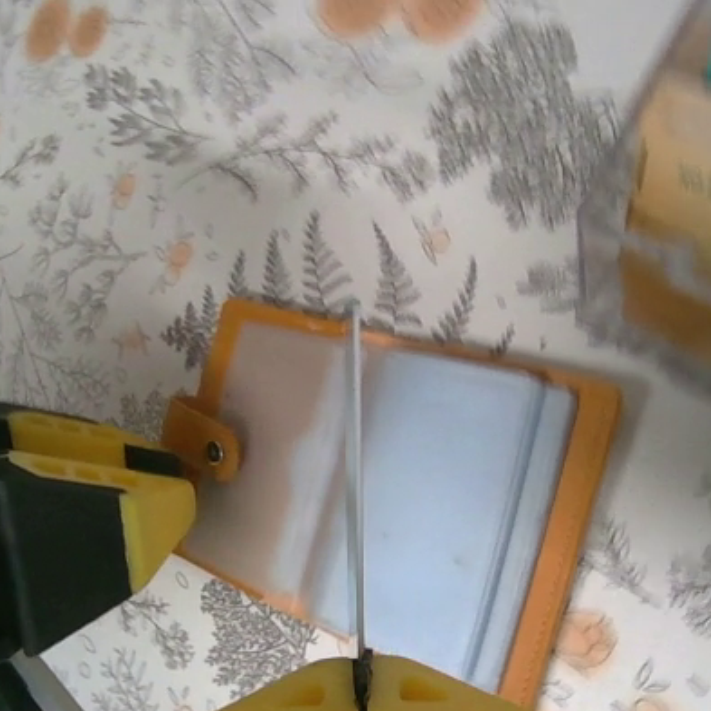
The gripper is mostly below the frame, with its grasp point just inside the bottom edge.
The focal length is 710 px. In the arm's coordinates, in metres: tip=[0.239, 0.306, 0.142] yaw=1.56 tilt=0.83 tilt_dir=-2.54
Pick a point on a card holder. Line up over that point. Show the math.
Card holder: at (483, 449)
Where the gripper would land: (596, 627)
Offset right in the picture ≈ -0.026 m
Offset up in the picture ≈ 0.052 m
Picture right, in the arm's axes = (cos(yaw), sin(yaw)) = (cos(1.56), sin(1.56)) = (0.011, 1.000)
Picture up, in the arm's axes = (-sin(yaw), cos(yaw)) = (-1.000, 0.011)
Move = offset right × picture right + offset up × picture up = -0.026 × (0.011, 1.000) + 0.052 × (-1.000, 0.011) = (-0.052, -0.025) m
New position = tip + move = (0.239, 0.306) + (-0.052, -0.025) = (0.187, 0.281) m
Length of the move = √((-0.052)² + (-0.025)²) = 0.058 m
Lined up before moving (within 0.02 m)? 0.058 ≥ 0.02, so no
